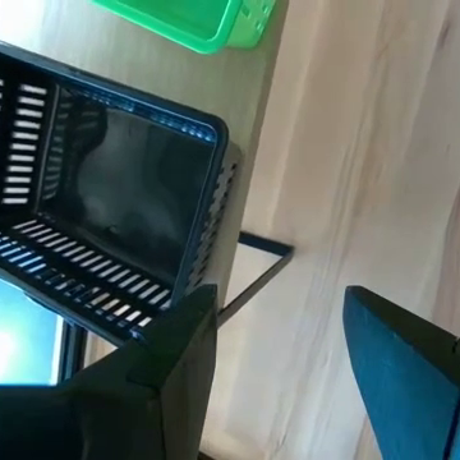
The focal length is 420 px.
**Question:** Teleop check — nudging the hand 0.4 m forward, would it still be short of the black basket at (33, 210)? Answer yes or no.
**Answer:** no

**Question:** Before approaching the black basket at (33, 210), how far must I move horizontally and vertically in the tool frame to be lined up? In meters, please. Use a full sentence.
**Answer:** In the gripper's own frame, pointing the fingers straight at the black basket at (33, 210) calls for a shift of 0.149 m to the left and 0.020 m down.

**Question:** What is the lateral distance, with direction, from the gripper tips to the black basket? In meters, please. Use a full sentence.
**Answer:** Measured sideways from the fingers, the position of the black basket is 0.149 m to the left.

